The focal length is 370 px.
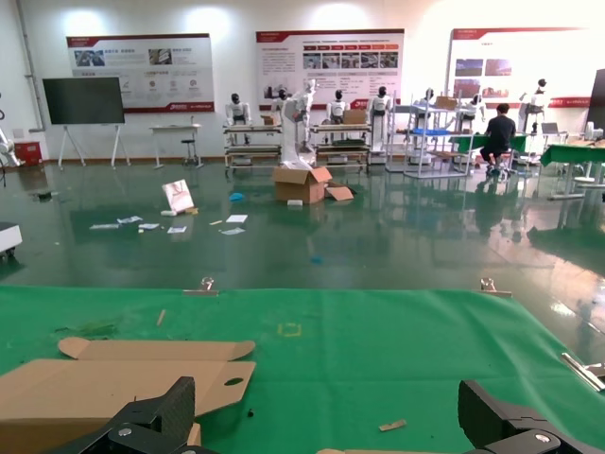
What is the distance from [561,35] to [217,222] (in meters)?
6.469

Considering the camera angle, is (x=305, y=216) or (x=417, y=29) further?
(x=417, y=29)

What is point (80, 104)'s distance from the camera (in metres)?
6.145

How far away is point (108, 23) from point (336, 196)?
5.110 m

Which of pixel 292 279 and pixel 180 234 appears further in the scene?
pixel 180 234

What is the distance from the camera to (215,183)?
5614mm

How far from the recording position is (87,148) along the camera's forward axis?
262.48 inches

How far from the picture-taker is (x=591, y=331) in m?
2.253

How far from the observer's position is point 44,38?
6.177 metres

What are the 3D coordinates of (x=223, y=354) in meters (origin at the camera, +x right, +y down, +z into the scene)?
(-0.123, 0.189, 0.560)

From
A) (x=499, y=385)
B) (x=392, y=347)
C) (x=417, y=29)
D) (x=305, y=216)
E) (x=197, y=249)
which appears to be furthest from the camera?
(x=417, y=29)

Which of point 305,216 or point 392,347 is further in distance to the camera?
point 305,216

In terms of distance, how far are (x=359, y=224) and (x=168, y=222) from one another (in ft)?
6.818

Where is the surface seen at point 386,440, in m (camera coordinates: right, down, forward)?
(0.092, 0.238, 0.414)

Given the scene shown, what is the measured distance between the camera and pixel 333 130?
6.434m

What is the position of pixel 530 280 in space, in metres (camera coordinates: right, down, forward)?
(1.798, 0.406, 2.919)

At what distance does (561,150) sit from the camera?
400.2cm

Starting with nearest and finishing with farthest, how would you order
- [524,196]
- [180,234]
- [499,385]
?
[499,385] < [180,234] < [524,196]

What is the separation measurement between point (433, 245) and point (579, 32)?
5.439m

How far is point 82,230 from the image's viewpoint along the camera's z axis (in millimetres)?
3739

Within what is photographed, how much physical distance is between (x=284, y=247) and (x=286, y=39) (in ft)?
15.394

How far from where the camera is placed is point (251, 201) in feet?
15.645

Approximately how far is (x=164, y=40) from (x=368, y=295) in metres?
7.003
